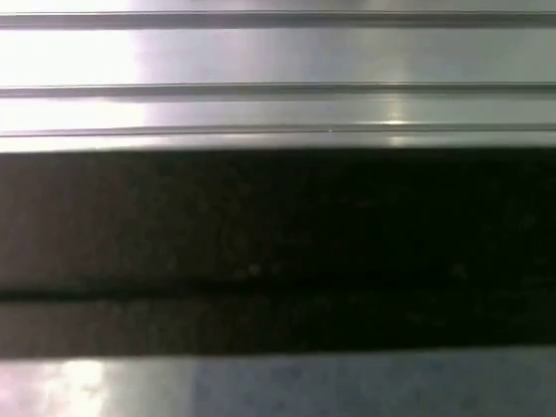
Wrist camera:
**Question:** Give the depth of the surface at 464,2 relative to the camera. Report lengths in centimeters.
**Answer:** Around 21 centimeters.

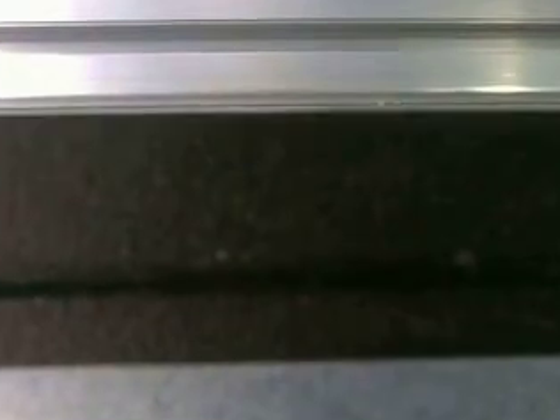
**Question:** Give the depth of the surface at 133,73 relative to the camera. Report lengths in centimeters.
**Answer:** Around 22 centimeters.

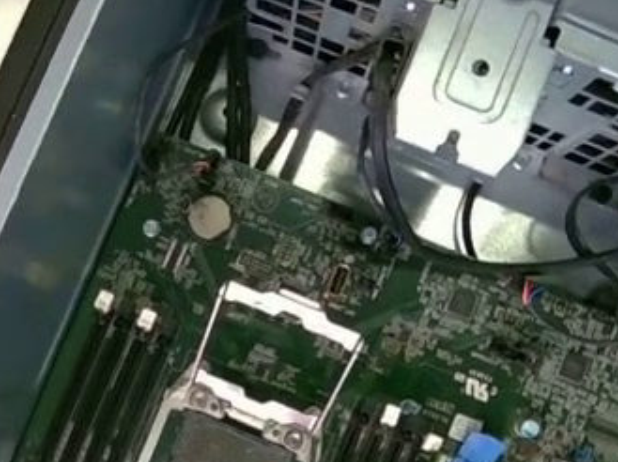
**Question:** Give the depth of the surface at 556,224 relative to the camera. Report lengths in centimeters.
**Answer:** Around 38 centimeters.

